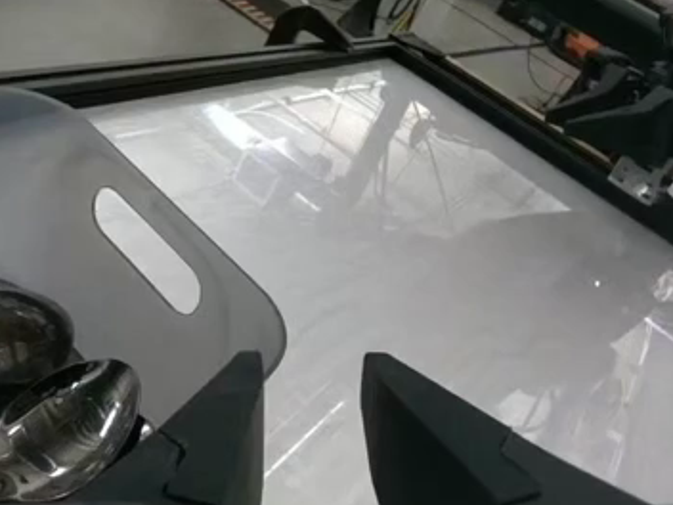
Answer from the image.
depth from camera for point 645,274
Roughly is fine.
Roughly 57 centimeters.
What depth would a depth sensor at the camera report for point 280,439? Roughly is fine.
Roughly 25 centimeters.
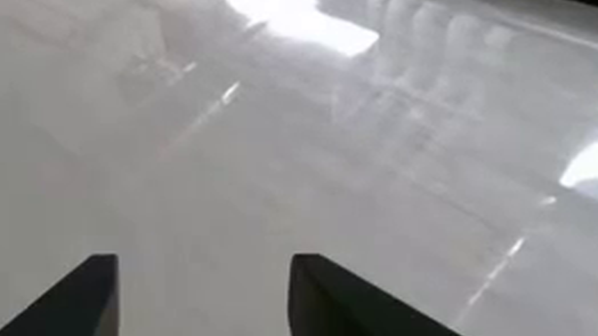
depth from camera for point 170,101
Roughly is fine.
Roughly 25 centimeters.
What depth would a depth sensor at the camera report for point 455,44? Roughly is fine.
Roughly 27 centimeters.
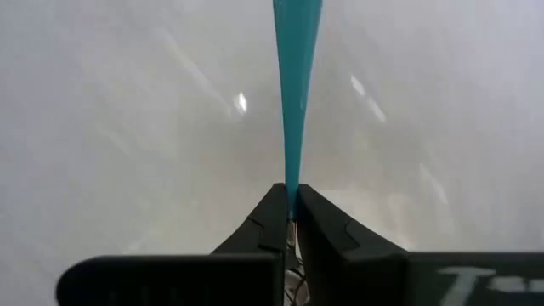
depth from camera for point 177,248
Roughly is fine.
Roughly 16 centimeters.
What depth would a depth sensor at the camera report for point 424,120? Roughly is fine.
Roughly 13 centimeters.
